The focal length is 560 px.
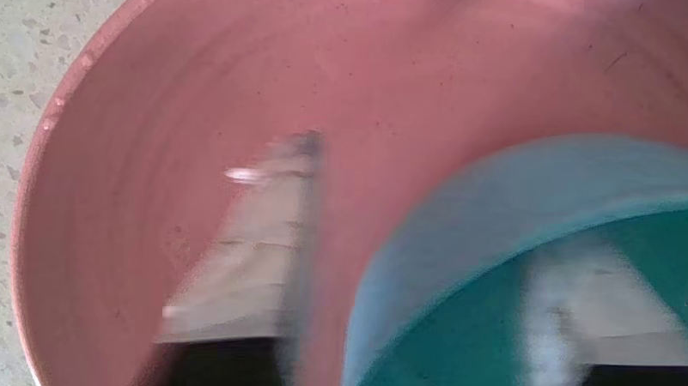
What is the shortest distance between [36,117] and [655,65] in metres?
0.154

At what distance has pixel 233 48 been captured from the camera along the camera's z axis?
5.32 inches

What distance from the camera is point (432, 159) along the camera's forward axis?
0.141 metres

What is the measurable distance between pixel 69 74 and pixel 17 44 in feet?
0.052

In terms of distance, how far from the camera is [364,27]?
0.436ft

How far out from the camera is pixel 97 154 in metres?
0.136

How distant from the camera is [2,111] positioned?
5.51 inches

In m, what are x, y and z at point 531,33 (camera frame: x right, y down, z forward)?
(0.045, -0.038, 0.131)

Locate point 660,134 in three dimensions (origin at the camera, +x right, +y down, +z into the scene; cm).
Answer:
(8.1, -1.5, 13.9)

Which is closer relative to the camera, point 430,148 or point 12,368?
point 430,148

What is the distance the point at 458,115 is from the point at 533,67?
21 millimetres

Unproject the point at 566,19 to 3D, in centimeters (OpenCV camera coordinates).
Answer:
(5.2, -4.1, 12.9)

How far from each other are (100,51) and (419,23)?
7.4cm

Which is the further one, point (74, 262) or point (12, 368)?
point (12, 368)

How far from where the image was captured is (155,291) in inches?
5.98

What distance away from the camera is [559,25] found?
0.130 m

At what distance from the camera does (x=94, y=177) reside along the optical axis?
0.139 meters

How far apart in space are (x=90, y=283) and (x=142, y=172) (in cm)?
3.3

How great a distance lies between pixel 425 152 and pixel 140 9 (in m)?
0.075

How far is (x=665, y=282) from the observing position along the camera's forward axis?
5.83 inches

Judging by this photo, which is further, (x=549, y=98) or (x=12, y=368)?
(x=12, y=368)
